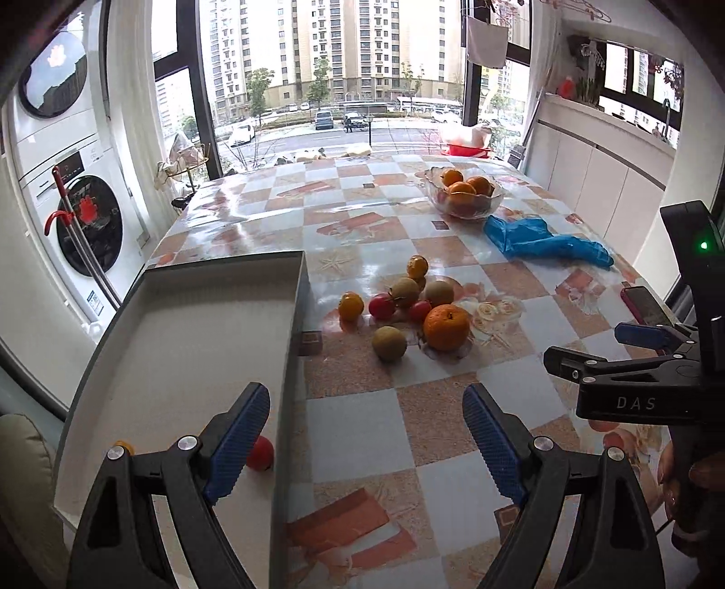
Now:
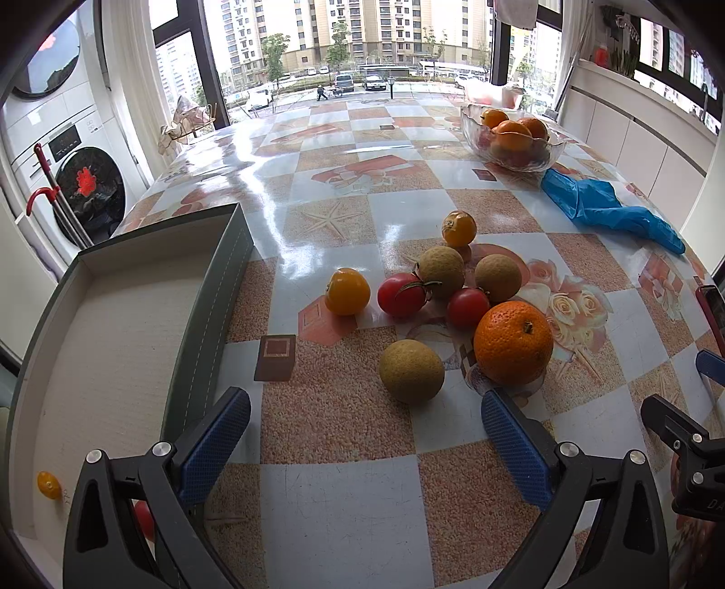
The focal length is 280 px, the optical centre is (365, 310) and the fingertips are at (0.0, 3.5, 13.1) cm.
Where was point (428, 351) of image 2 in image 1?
[397, 331]
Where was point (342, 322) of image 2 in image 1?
[348, 323]
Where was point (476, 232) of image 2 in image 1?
[428, 268]
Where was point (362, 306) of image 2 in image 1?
[359, 313]
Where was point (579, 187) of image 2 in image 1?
[509, 228]
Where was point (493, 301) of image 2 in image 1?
[433, 305]
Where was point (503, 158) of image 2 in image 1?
[455, 211]
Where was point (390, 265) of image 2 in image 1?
[375, 290]
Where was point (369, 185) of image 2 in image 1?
[358, 237]
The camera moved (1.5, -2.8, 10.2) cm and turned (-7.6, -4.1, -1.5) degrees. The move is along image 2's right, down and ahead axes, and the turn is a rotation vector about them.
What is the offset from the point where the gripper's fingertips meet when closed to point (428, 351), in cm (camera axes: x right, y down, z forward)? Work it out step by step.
In image 1: (397, 331)
Lens distortion: small
Without the rotation = (397, 331) rotated by (7.6, 4.1, 1.5) degrees = (417, 295)
Disparity in y = 295 − 351 = -56 px
Pixels from centre = 295 − 310 = -15 px
Depth = (focal length × move down − pixels from centre × move ahead) ÷ disparity = (280 × (-2.8) − (-15) × 10.2) ÷ (-56) = (-784 − (-153)) ÷ (-56) = -631 ÷ (-56) = 11.3 cm
Right of the camera = (x − centre x) × depth ÷ focal length = (428 − 365) × 11.3 ÷ 280 = 2.5 cm
Down from the camera = (y − centre y) × depth ÷ focal length = (351 − 310) × 11.3 ÷ 280 = 1.7 cm
From the fingertips = (right, down, depth) − fingertips = (2.5, 1.7, 11.3) − (0.0, 3.5, 13.1) = (2.5, -1.8, -1.8) cm
Would the fingertips close on that exact spot? no
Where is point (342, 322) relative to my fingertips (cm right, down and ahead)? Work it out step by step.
In image 1: (348, 323)
Lens distortion: small
Without the rotation = (348, 323) rotated by (7.6, 4.1, 1.5) degrees = (368, 286)
Disparity in y = 286 − 322 = -36 px
Pixels from centre = 286 − 310 = -24 px
Depth = (focal length × move down − pixels from centre × move ahead) ÷ disparity = (280 × (-2.8) − (-24) × 10.2) ÷ (-36) = (-784 − (-244.8)) ÷ (-36) = -539.2 ÷ (-36) = 15.0 cm
Right of the camera = (x − centre x) × depth ÷ focal length = (342 − 365) × 15.0 ÷ 280 = -1.2 cm
Down from the camera = (y − centre y) × depth ÷ focal length = (322 − 310) × 15.0 ÷ 280 = 0.6 cm
From the fingertips = (right, down, depth) − fingertips = (-1.2, 0.6, 15.0) − (0.0, 3.5, 13.1) = (-1.2, -2.9, 1.9) cm
Would the fingertips close on that exact spot? no
